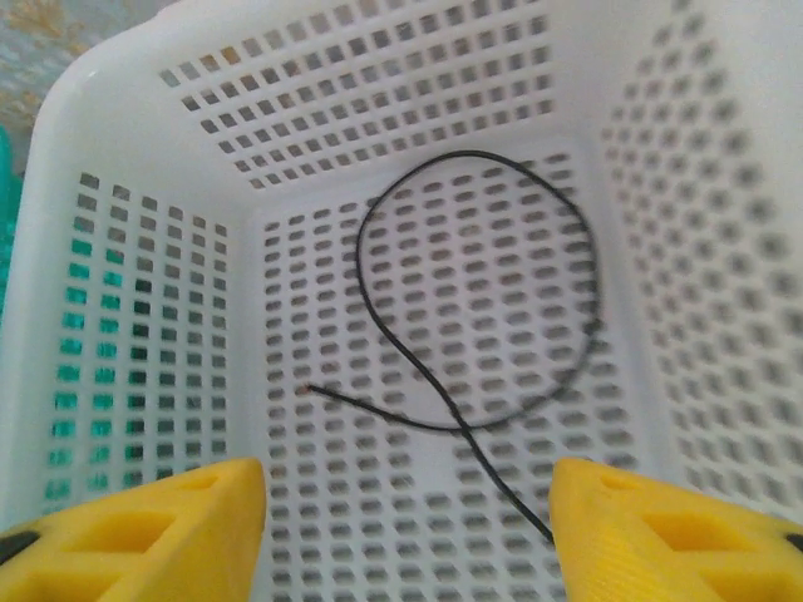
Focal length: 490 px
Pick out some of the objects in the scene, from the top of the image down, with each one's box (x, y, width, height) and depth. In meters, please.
- white plastic basket: [0, 0, 803, 602], 0.254 m
- teal plastic basket: [0, 127, 23, 195], 0.199 m

